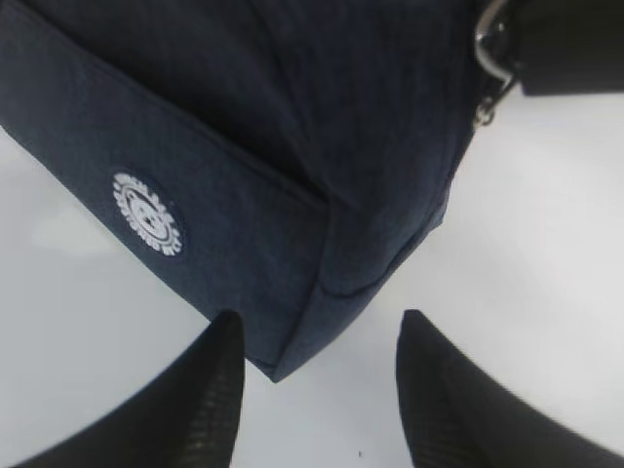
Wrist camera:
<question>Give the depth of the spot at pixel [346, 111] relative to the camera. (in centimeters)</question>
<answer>9cm</answer>
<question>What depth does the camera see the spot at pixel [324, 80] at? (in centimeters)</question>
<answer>9cm</answer>
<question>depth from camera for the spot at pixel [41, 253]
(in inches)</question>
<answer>9in</answer>
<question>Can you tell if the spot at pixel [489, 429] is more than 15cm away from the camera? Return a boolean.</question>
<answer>false</answer>
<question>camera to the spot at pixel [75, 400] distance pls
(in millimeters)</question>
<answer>217mm</answer>
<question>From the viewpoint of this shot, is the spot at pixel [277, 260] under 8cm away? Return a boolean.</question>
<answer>false</answer>
